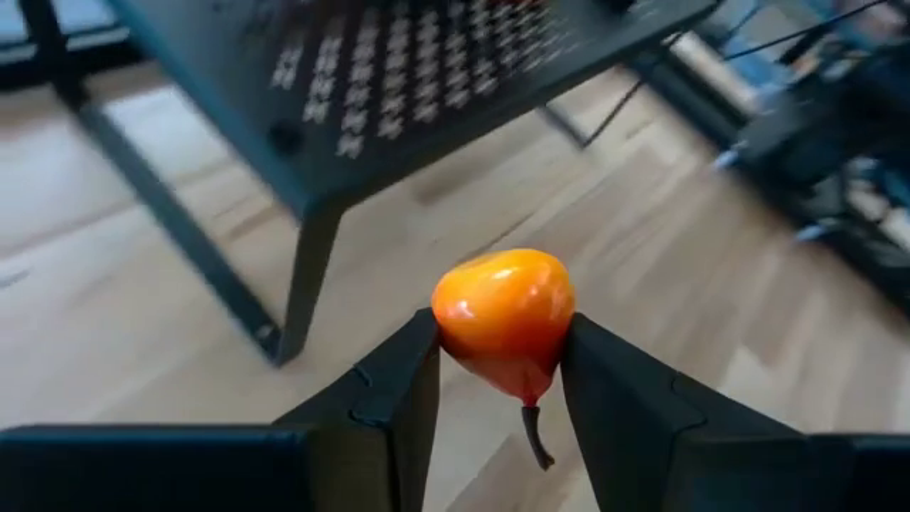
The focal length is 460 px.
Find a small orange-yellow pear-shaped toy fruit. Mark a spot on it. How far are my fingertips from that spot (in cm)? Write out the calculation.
Where the fingertips would meet: pixel (500, 340), depth ≈ 11.0 cm
Small orange-yellow pear-shaped toy fruit: pixel (504, 297), depth ≈ 9.0 cm
Ahead = object depth - fingertip depth = 9.0 - 11.0 = -2.0 cm
Right of the fingertips ≈ -0.1 cm
Down from the fingertips ≈ -1.2 cm
Straight-line distance = √(ahead² + right² + down²) = √((-2.0)² + (-0.1)² + (-1.2)²) = 2.3 cm
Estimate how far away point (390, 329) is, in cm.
25.7
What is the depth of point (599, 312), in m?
0.314
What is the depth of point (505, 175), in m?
0.349
